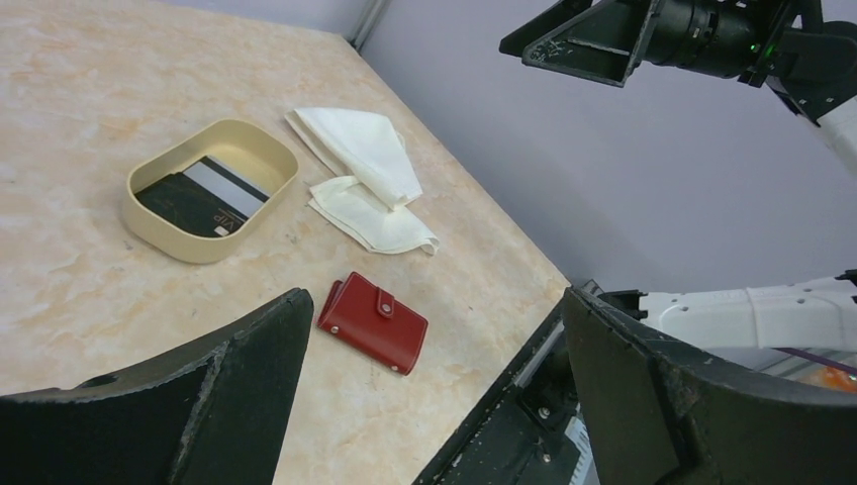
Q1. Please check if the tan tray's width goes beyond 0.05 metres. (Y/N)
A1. Y

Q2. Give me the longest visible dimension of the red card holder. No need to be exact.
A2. 0.11 metres

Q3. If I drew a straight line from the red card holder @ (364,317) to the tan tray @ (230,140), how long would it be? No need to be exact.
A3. 0.26 metres

